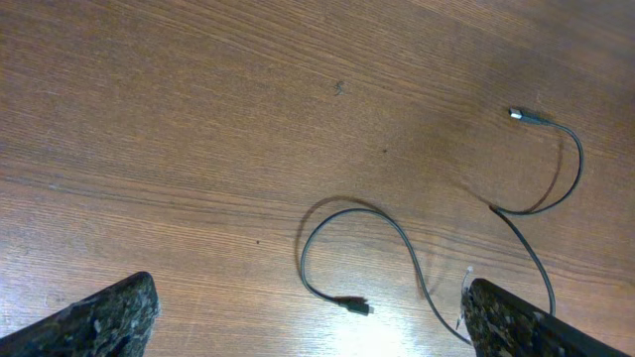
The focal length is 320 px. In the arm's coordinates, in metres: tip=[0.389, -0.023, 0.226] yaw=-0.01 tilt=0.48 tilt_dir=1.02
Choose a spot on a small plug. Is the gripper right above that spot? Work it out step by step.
Small plug: at (353, 302)
Going straight down, the gripper lands at: (256, 199)
Offset right in the picture ≈ 0.109 m
Offset up in the picture ≈ -0.120 m
Picture right, in the arm's axes = (cos(yaw), sin(yaw)) = (cos(-0.01), sin(-0.01)) = (1.000, -0.010)
Picture up, in the arm's axes = (-sin(yaw), cos(yaw)) = (0.010, 1.000)
Move = offset right × picture right + offset up × picture up = 0.109 × (1.000, -0.010) + (-0.120) × (0.010, 1.000) = (0.108, -0.121) m
Target = tip + move = (0.389, -0.023) + (0.108, -0.121) = (0.497, -0.144) m
Length of the move = √(0.108² + (-0.121)²) = 0.162 m
Lined up (within 0.02 m)? 0.162 ≥ 0.02, so no
